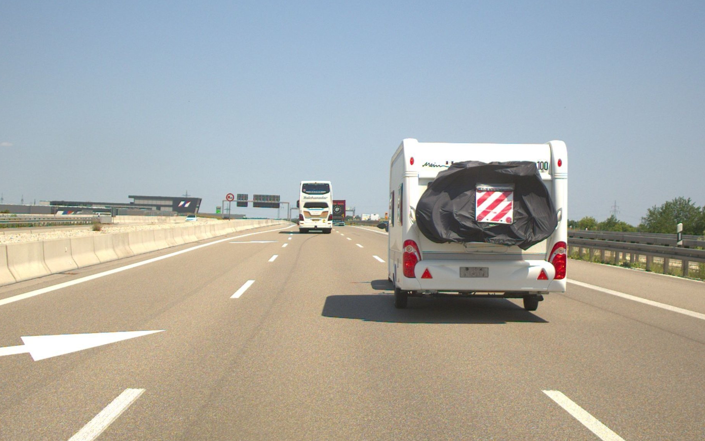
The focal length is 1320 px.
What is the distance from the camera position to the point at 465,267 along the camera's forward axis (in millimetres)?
16853

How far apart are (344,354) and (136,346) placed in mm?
2428

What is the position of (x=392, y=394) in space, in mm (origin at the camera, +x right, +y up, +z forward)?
(333, -1436, 10983)

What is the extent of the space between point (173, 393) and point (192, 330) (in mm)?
5525

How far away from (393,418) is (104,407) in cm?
227

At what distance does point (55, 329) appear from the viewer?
16753 millimetres

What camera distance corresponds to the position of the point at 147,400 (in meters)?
10.6

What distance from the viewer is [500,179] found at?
1644 cm

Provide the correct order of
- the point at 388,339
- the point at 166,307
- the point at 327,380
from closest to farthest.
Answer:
the point at 327,380, the point at 388,339, the point at 166,307

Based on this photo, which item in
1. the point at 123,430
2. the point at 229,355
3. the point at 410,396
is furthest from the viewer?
the point at 229,355

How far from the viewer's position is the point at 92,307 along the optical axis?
20.5 m

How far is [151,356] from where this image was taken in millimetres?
13768

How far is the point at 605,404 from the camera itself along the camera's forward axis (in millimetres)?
10439

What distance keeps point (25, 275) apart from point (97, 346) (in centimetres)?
1303

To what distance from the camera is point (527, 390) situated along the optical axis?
37.3 ft

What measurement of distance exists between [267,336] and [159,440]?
24.6ft

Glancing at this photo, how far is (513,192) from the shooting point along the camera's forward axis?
53.9ft

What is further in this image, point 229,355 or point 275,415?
point 229,355

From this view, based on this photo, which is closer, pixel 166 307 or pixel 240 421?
pixel 240 421

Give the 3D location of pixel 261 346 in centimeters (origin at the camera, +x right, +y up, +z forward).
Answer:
(-102, -140, 1485)

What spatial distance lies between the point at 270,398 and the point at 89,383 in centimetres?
188

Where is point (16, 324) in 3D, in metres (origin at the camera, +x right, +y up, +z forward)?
(-4.41, -1.36, 17.32)

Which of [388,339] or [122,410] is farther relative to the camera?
[388,339]
